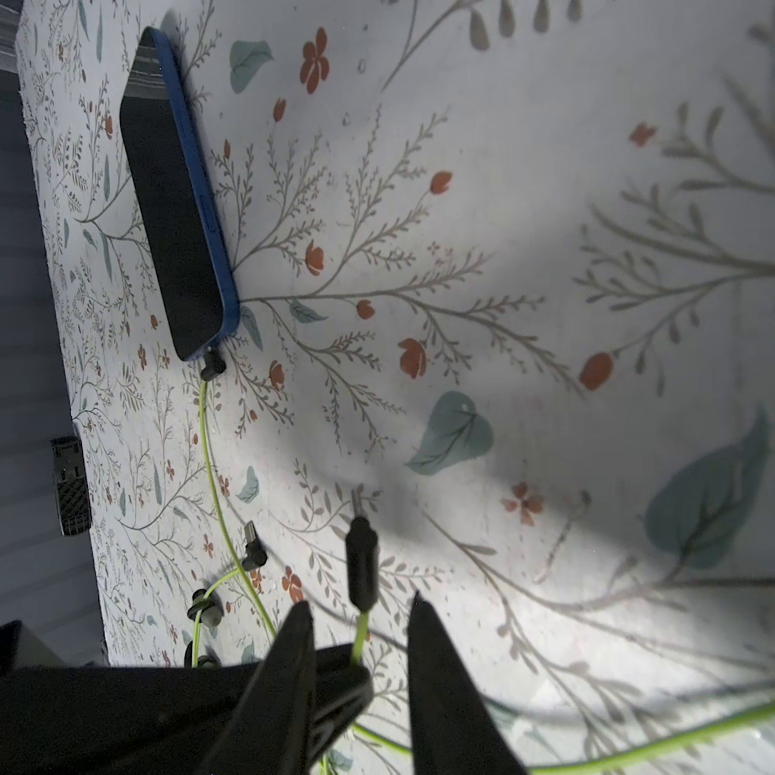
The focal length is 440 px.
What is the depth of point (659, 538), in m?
0.092
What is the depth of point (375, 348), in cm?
14.4
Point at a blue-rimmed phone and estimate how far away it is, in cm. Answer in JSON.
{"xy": [154, 117], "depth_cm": 22.0}
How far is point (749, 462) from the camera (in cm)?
8.0
